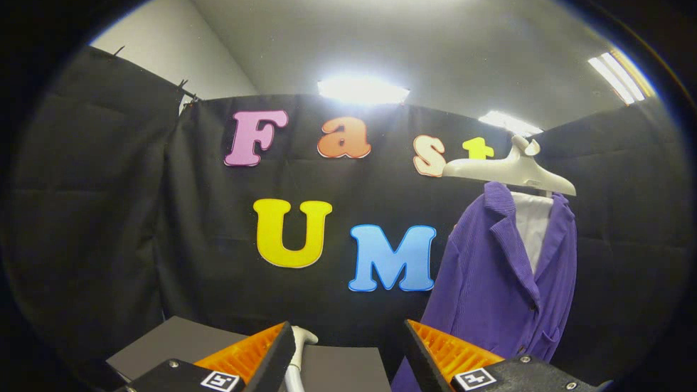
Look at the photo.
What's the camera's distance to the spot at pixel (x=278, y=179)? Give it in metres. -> 0.911 metres.
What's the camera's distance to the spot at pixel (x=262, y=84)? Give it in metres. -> 2.366 metres.
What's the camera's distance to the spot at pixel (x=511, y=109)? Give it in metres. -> 2.487 metres.
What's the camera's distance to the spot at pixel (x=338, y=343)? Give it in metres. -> 0.801 metres.
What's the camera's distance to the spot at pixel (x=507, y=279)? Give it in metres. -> 0.330 metres.
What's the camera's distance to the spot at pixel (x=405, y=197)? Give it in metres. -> 0.970 metres.
